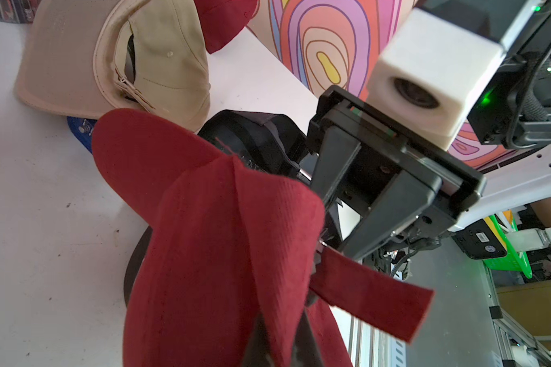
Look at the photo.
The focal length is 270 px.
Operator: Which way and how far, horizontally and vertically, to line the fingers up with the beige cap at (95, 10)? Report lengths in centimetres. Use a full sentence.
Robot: Move 22.0 centimetres to the left and 8.0 centimetres up to align with the beige cap at (95, 10).
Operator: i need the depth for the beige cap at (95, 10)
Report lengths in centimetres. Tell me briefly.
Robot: 32.5 centimetres.
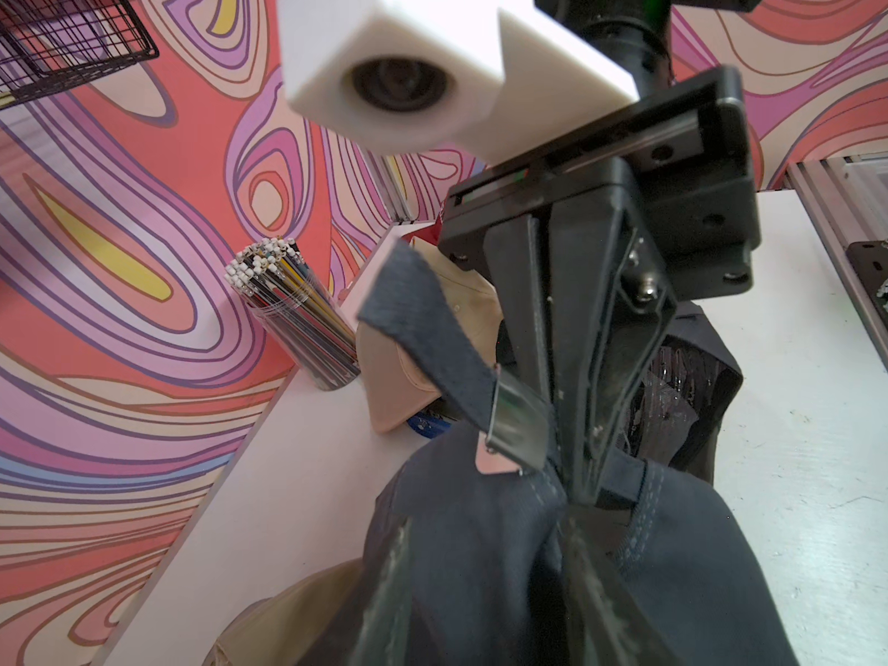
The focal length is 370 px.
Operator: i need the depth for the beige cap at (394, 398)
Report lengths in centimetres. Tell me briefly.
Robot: 44.5 centimetres.
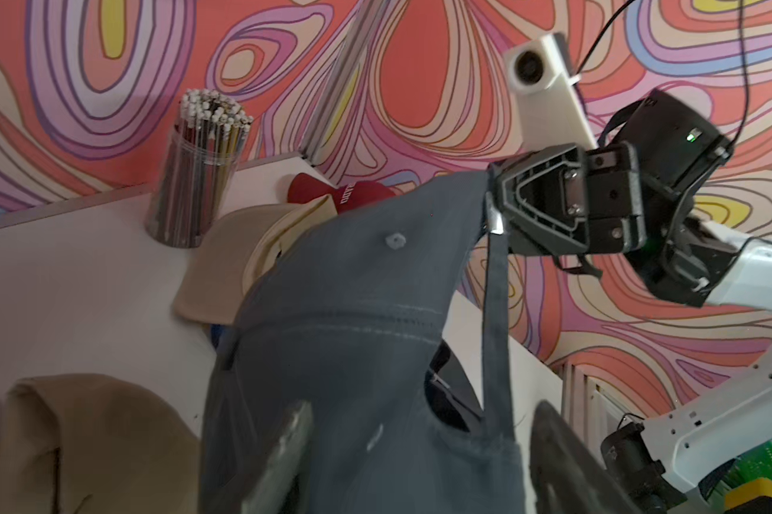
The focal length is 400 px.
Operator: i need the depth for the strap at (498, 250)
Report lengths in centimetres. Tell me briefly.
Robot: 21.2 centimetres.
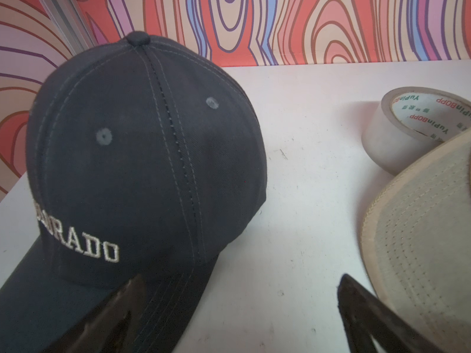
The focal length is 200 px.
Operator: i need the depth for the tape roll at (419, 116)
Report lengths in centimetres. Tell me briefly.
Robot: 23.6 centimetres.
